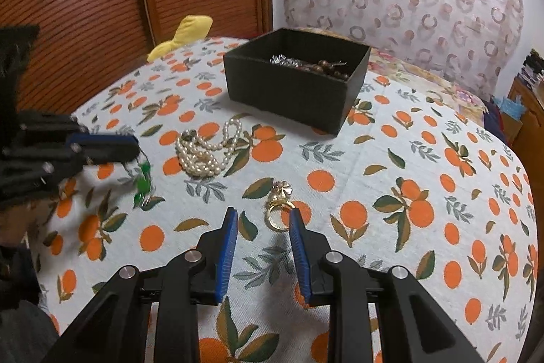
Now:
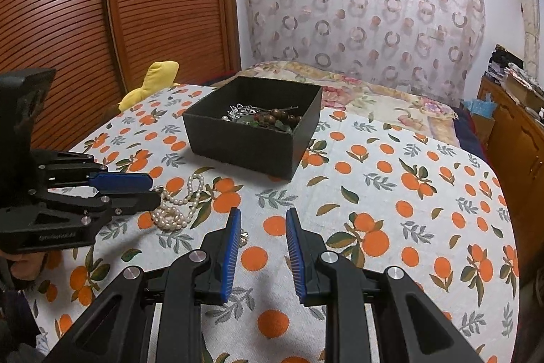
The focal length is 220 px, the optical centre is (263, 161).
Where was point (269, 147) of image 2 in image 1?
[319, 95]
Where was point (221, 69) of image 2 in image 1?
[254, 30]
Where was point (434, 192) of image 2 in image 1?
[474, 173]
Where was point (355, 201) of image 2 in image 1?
[402, 166]
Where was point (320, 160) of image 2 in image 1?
[366, 120]
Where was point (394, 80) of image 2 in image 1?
[427, 63]
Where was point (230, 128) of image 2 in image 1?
[276, 72]
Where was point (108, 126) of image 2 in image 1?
[136, 74]
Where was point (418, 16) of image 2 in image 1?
[457, 4]
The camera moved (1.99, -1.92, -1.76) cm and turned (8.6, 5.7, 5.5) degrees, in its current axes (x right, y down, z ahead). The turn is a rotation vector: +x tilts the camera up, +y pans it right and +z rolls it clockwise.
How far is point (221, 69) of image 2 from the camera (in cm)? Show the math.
Same point in image 1: (254, 30)
Lens distortion: too large to triangulate
Depth by eye ≈ 128.3 cm
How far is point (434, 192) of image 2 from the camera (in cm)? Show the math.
Same point in image 1: (474, 173)
Lens distortion: too large to triangulate
Depth by eye ≈ 19.2 cm
